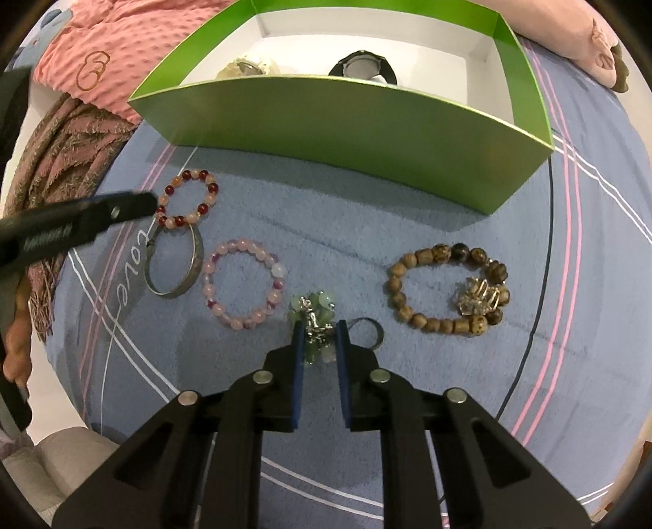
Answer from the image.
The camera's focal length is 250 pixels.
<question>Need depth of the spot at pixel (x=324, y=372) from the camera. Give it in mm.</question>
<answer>129 mm</answer>
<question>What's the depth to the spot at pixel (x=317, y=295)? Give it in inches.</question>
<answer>5 in</answer>
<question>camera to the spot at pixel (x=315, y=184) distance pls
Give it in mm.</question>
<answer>154 mm</answer>
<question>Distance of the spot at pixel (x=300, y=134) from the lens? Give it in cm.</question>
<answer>13 cm</answer>
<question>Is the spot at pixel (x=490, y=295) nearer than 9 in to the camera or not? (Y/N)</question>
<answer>Y</answer>
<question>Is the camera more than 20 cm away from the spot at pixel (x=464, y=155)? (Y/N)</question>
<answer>N</answer>
